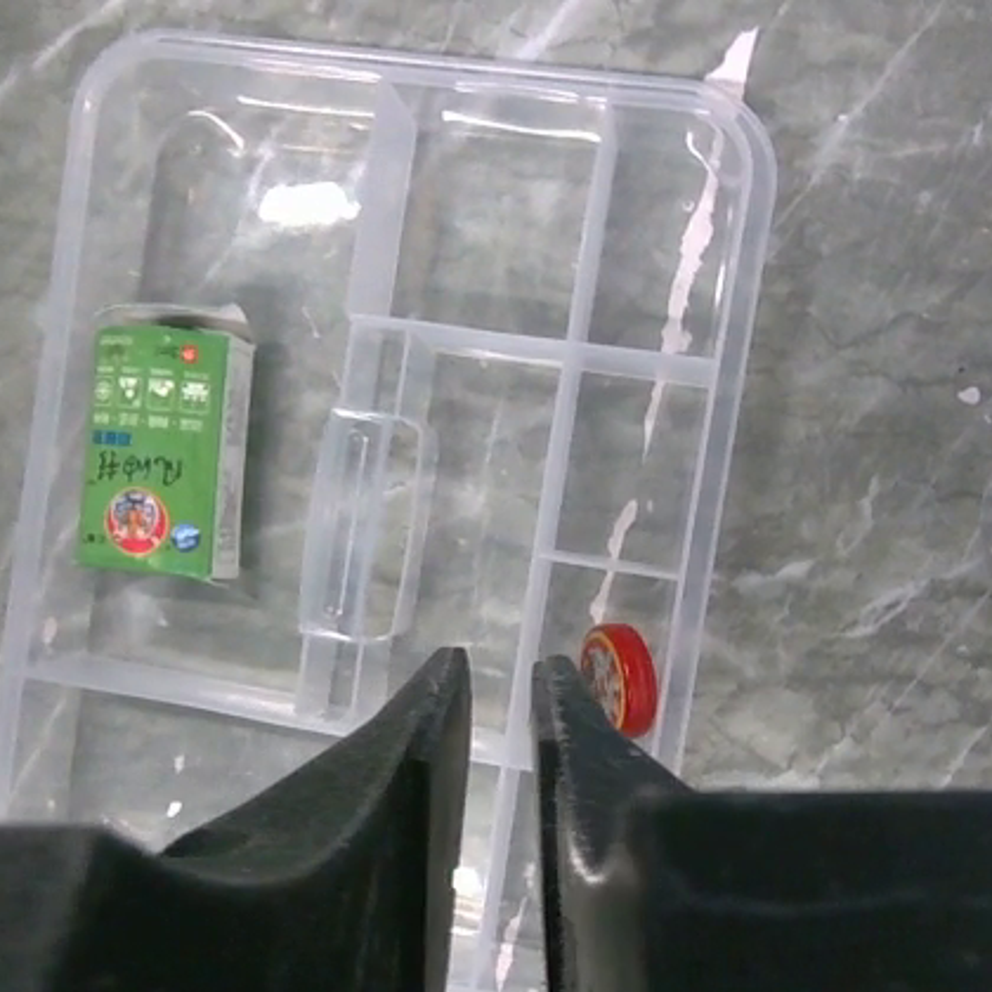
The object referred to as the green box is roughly 0.06 m long.
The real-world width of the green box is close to 0.03 m.
